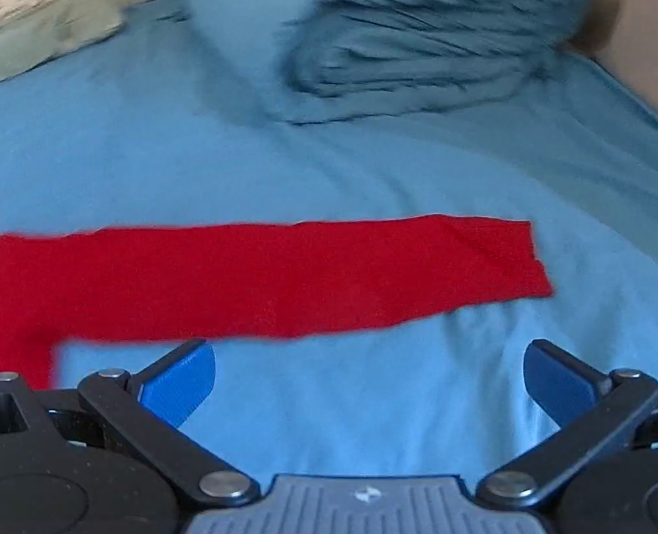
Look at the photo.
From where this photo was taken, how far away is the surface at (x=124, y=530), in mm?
50
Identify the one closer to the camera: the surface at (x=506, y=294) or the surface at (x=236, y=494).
surface at (x=236, y=494)
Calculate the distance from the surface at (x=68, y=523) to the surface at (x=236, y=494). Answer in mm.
23
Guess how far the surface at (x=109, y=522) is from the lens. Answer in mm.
51
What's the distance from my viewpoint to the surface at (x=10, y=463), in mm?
59
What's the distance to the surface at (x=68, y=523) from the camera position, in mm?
50
